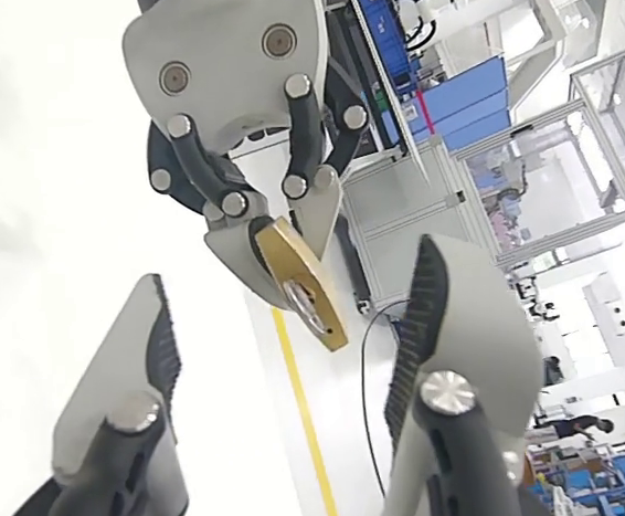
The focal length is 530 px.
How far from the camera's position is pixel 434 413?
0.09 m

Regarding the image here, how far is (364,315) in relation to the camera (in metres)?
3.57

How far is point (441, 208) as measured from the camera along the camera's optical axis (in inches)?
134.31

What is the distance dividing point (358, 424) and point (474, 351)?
9.391ft

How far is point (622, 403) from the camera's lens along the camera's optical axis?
5780 millimetres

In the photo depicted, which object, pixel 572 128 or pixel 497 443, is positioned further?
pixel 572 128

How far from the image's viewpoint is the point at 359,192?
3652mm

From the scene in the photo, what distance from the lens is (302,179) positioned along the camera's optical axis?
183mm

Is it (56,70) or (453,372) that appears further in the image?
(56,70)

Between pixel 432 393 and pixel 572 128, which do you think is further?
pixel 572 128

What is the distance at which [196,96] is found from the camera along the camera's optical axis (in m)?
0.18

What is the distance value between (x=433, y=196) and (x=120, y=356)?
346.0 centimetres

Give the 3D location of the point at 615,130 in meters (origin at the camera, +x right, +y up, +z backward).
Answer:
(2.131, 0.894, -3.866)

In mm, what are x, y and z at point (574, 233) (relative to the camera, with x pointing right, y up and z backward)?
(1637, 154, -3415)

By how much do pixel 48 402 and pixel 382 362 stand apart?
3414 mm

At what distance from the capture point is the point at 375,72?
3198 mm

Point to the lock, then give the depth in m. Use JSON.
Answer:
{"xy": [282, 256], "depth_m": 0.172}

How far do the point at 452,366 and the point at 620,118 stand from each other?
4417 millimetres
